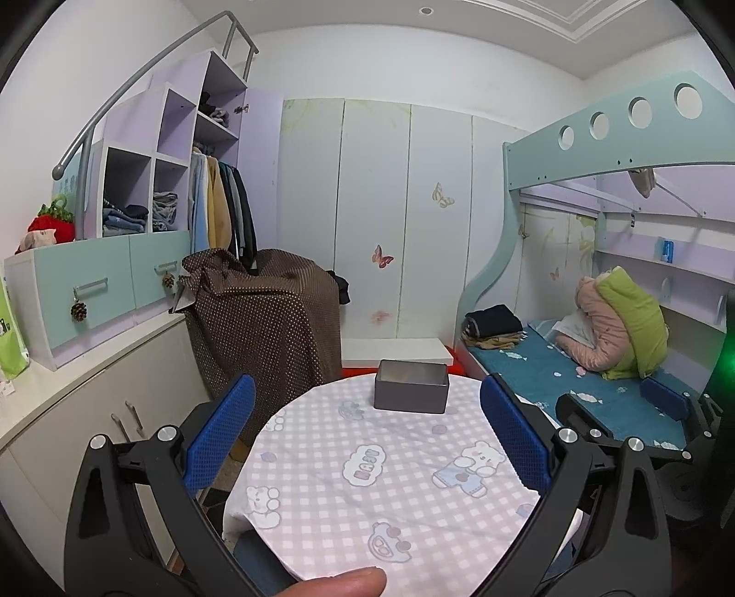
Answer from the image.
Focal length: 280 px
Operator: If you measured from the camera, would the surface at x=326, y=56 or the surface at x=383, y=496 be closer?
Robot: the surface at x=383, y=496
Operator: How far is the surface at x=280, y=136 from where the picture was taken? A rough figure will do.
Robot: around 142 cm
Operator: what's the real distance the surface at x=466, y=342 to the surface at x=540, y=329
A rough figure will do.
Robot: around 58 cm
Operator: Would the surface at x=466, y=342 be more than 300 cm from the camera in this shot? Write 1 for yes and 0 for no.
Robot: 0
